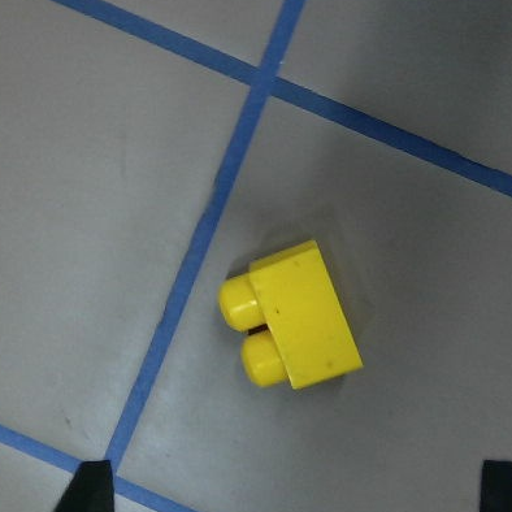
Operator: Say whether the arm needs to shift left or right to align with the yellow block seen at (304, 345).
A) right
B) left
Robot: A) right
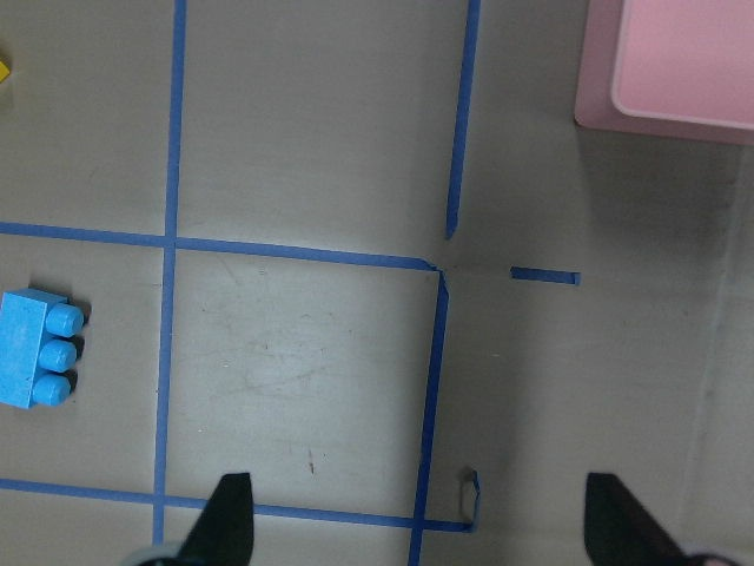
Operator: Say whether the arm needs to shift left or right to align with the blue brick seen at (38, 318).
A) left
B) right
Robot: A) left
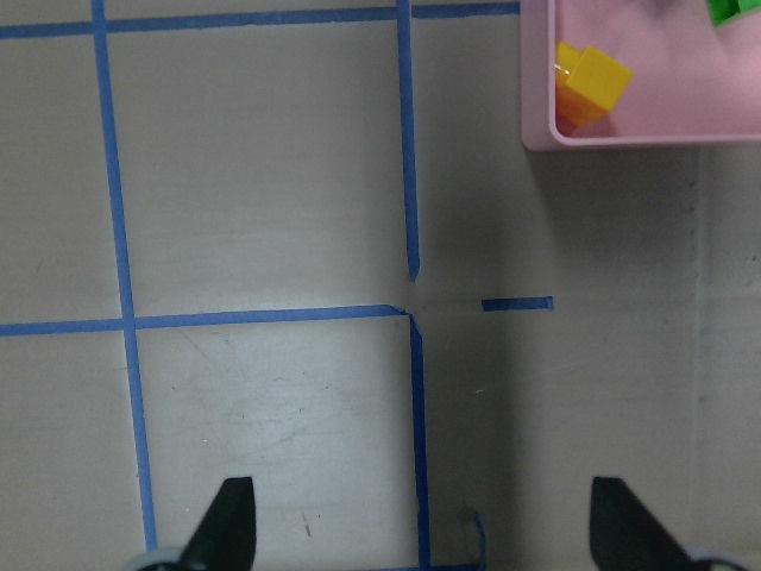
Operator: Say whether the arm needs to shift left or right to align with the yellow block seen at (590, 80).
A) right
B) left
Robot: A) right
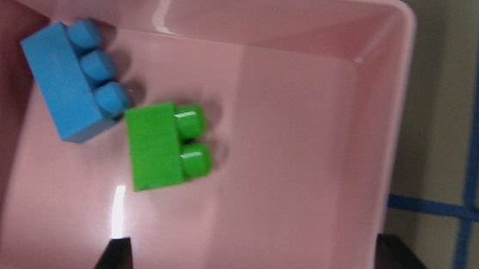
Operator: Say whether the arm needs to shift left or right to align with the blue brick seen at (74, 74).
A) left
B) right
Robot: A) left
